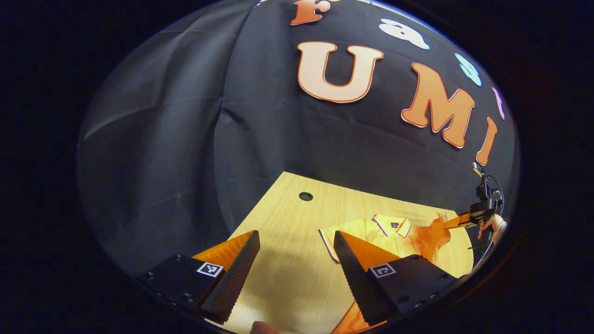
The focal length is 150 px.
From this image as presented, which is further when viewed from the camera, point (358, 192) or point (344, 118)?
point (358, 192)

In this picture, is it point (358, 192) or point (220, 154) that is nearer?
point (220, 154)

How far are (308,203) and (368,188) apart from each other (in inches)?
12.80

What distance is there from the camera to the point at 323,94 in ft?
1.69

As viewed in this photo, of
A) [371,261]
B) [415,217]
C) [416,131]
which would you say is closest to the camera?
[371,261]

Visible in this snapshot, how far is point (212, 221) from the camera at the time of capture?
2.117 feet

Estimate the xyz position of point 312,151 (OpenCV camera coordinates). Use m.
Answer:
(0.067, -0.090, 0.651)

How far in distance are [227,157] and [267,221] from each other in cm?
36.9

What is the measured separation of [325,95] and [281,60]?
27.6 cm

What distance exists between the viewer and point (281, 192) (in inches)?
23.04

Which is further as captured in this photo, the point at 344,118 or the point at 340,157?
the point at 340,157

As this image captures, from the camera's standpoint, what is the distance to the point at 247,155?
63.4 centimetres

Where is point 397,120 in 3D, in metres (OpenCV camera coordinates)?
(0.391, -0.217, 0.448)

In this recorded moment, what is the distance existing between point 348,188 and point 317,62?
671 mm

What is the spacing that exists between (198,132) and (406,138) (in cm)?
81.7

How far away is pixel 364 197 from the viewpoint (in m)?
0.64

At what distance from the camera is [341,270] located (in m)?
0.28

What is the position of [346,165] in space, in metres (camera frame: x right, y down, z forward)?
(0.220, -0.023, 0.634)

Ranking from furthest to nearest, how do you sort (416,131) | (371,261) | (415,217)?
(415,217) > (416,131) > (371,261)

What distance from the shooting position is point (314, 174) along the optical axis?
2.312 feet

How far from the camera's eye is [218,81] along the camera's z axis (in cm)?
43.0

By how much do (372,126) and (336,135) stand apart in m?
0.15

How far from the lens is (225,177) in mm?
631
